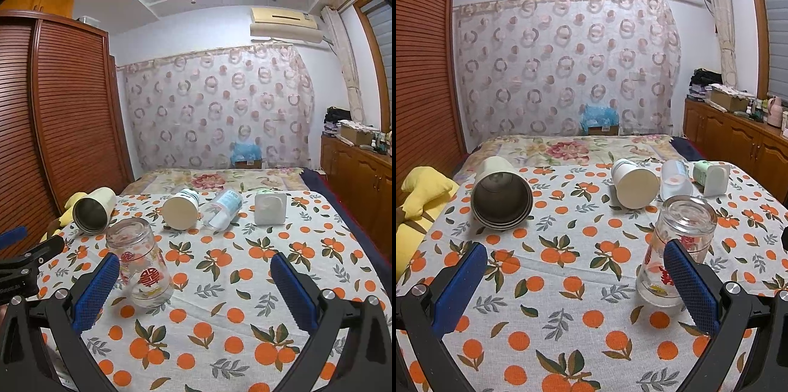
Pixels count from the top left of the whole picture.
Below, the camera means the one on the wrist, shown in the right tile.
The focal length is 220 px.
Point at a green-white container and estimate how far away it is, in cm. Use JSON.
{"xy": [712, 177], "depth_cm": 35.4}
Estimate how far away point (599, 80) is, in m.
2.031
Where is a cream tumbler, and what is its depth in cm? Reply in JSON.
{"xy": [501, 192], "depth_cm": 33.5}
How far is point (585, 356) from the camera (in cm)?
15.0
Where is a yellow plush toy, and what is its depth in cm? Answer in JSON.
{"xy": [412, 214], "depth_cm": 44.0}
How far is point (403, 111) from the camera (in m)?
0.677
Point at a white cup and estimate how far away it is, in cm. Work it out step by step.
Pixel: (635, 183)
Opposite edges: (622, 205), (641, 166)
Apparent span = sqrt((641 - 622)^2 + (205 - 166)^2) = 43 px
Physical span ≈ 6.8 cm
Depth = focal length * physical span / apparent span = 220 * 6.8 / 43 = 34.8 cm
